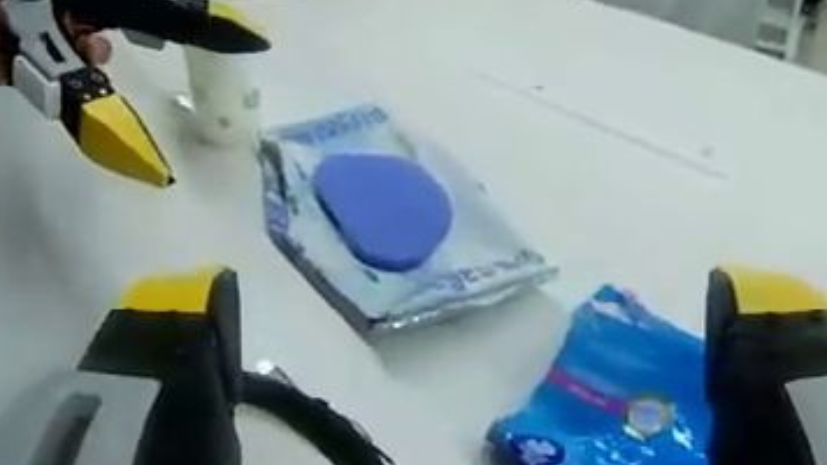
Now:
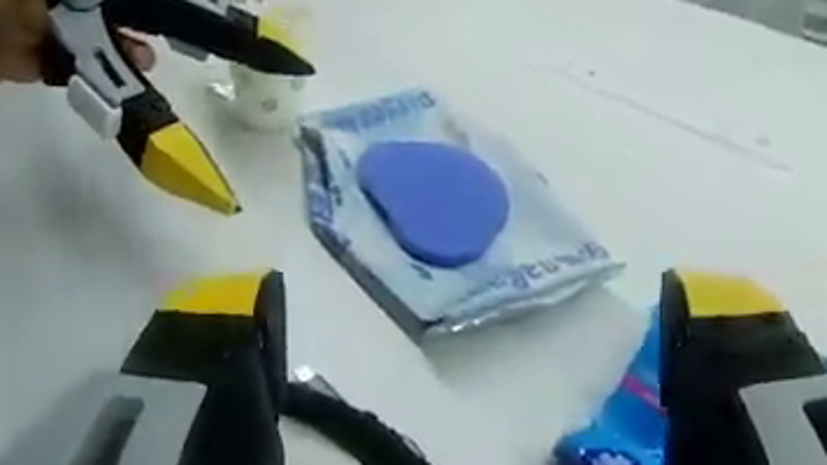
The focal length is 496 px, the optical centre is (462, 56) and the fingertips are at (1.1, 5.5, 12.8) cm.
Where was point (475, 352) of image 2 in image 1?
[416, 347]
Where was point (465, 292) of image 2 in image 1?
[407, 293]
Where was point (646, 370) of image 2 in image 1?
[573, 366]
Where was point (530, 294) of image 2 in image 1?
[467, 295]
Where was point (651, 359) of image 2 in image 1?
[581, 355]
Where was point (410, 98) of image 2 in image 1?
[363, 113]
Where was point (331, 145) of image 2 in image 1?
[287, 157]
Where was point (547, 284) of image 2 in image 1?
[482, 287]
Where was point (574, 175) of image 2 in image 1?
[515, 185]
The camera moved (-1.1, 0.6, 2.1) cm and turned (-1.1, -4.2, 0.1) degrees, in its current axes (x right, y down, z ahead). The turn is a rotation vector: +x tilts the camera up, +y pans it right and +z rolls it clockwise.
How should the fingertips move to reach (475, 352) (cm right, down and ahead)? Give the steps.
Same point in image 1: (416, 347)
Lens distortion: too large to triangulate
Estimated depth ≈ 18.8 cm
Right of the camera ≈ 0.5 cm
Down from the camera ≈ 12.9 cm
From the fingertips = (right, down, depth) − fingertips = (0.5, 12.9, 18.8) − (1.1, 5.5, 12.8) = (-0.6, 7.4, 6.0) cm
Between the fingers? no
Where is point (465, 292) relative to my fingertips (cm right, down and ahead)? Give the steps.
Same point in image 1: (407, 293)
Lens distortion: too large to triangulate
Estimated depth ≈ 20.5 cm
Right of the camera ≈ 0.1 cm
Down from the camera ≈ 10.6 cm
From the fingertips = (right, down, depth) − fingertips = (0.1, 10.6, 20.5) − (1.1, 5.5, 12.8) = (-1.0, 5.1, 7.7) cm
Between the fingers? no
